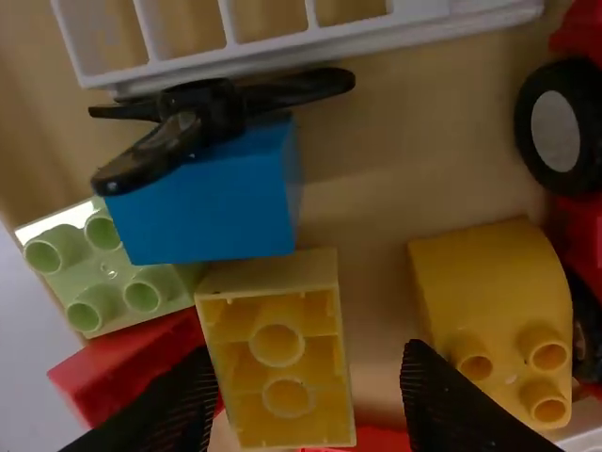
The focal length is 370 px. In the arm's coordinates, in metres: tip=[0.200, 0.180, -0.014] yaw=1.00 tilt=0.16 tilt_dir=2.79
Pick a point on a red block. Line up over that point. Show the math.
Red block: pixel (109, 372)
Where the gripper would land: (310, 362)
Error right in the image ~ -0.045 m
Error up in the image ~ 0.005 m, ignoring height (the point only appears below the landing spot because of the viewpoint)
Image right, in the arm's axes = (cos(yaw), sin(yaw)) = (cos(1.00), sin(1.00)) = (0.540, 0.841)
Image up, in the arm's axes = (-sin(yaw), cos(yaw)) = (-0.841, 0.540)
Move = error right * image right + error up * image up = -0.045 * (0.540, 0.841) + 0.005 * (-0.841, 0.540) = (-0.029, -0.035) m
Goal = tip + move = (0.200, 0.180) + (-0.029, -0.035) = (0.171, 0.145) m
Length of the move = sqrt((-0.029)**2 + (-0.035)**2) = 0.045 m
Lined up before the move (within 0.02 m)? 0.045 >= 0.02, so no
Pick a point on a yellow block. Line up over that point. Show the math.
Yellow block: pixel (496, 305)
Where the gripper would land: (310, 362)
Error right in the image ~ 0.042 m
Error up in the image ~ 0.019 m
Image right, in the arm's axes = (cos(yaw), sin(yaw)) = (cos(1.00), sin(1.00)) = (0.540, 0.841)
Image up, in the arm's axes = (-sin(yaw), cos(yaw)) = (-0.841, 0.540)
Move = error right * image right + error up * image up = 0.042 * (0.540, 0.841) + 0.019 * (-0.841, 0.540) = (0.007, 0.046) m
Goal = tip + move = (0.200, 0.180) + (0.007, 0.046) = (0.207, 0.226) m
Length of the move = sqrt(0.007**2 + 0.046**2) = 0.047 m
Lined up before the move (within 0.02 m)? 0.047 >= 0.02, so no
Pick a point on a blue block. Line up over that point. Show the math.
Blue block: pixel (229, 204)
Where the gripper would land: (310, 362)
Error right in the image ~ -0.014 m
Error up in the image ~ 0.046 m
Image right, in the arm's axes = (cos(yaw), sin(yaw)) = (cos(1.00), sin(1.00)) = (0.540, 0.841)
Image up, in the arm's axes = (-sin(yaw), cos(yaw)) = (-0.841, 0.540)
Move = error right * image right + error up * image up = -0.014 * (0.540, 0.841) + 0.046 * (-0.841, 0.540) = (-0.046, 0.013) m
Goal = tip + move = (0.200, 0.180) + (-0.046, 0.013) = (0.154, 0.193) m
Length of the move = sqrt((-0.046)**2 + 0.013**2) = 0.048 m
Lined up before the move (within 0.02 m)? 0.048 >= 0.02, so no
